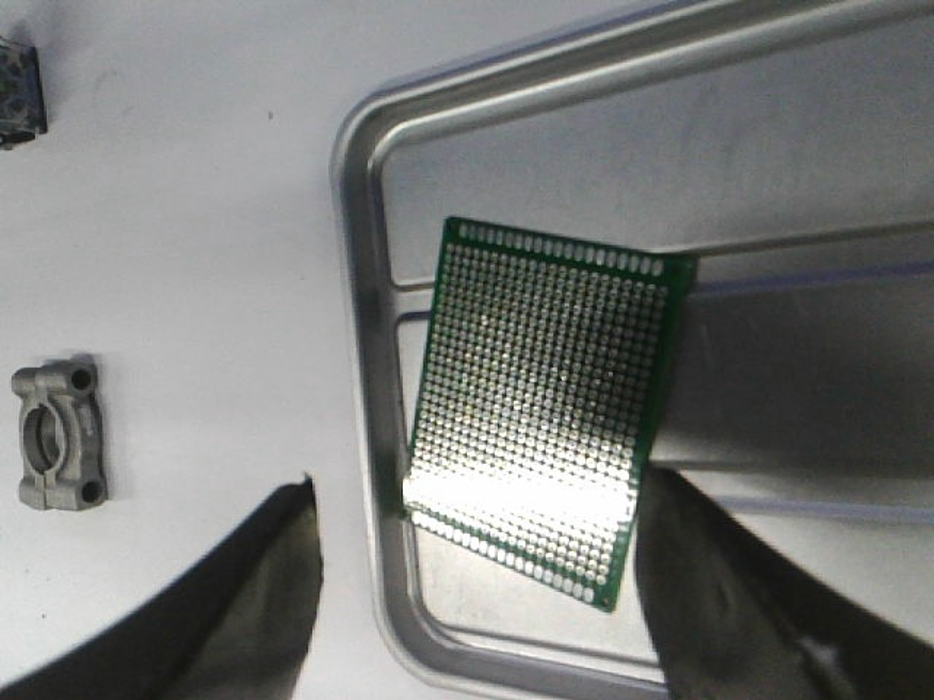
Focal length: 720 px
the metal tray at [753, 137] offset left or right of the fingertips: right by 5 centimeters
fingertips to the metal tray along approach axis: 5 centimeters
vertical end effector jog to the metal tray in wrist frame: up by 6 centimeters
